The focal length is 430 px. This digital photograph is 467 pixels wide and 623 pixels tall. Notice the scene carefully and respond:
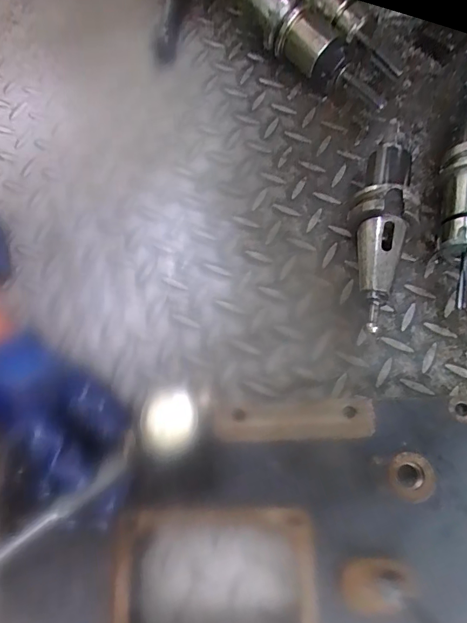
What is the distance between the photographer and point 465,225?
382 mm

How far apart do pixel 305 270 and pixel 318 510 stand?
0.214 meters

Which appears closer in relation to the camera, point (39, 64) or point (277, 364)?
point (277, 364)

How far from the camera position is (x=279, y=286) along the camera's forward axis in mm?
416

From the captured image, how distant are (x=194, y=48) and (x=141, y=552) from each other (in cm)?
53.7

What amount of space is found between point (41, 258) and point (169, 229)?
134mm

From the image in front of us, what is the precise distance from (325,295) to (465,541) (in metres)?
0.224

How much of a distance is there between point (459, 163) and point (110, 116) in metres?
0.373

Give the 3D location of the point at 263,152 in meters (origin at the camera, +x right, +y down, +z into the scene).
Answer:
(0.031, -0.167, 0.465)

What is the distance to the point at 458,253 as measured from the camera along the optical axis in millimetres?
397

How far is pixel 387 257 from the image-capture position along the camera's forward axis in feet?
1.227

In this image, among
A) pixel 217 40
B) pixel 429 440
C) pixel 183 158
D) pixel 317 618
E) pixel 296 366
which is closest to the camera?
pixel 317 618

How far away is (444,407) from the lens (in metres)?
0.347

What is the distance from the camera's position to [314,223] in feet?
1.424

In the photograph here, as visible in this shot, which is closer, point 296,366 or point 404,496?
point 404,496

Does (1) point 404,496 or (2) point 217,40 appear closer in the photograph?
(1) point 404,496

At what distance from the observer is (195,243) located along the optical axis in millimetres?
433

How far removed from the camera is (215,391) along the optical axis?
0.373 metres

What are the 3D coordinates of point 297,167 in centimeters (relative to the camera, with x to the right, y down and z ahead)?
(6.6, -14.9, 45.7)

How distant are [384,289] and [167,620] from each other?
1.022 feet

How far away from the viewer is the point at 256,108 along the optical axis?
0.483 m

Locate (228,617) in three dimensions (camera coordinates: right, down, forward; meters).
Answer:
(-0.004, 0.225, 0.303)

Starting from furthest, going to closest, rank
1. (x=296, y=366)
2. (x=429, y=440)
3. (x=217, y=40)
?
(x=217, y=40)
(x=296, y=366)
(x=429, y=440)
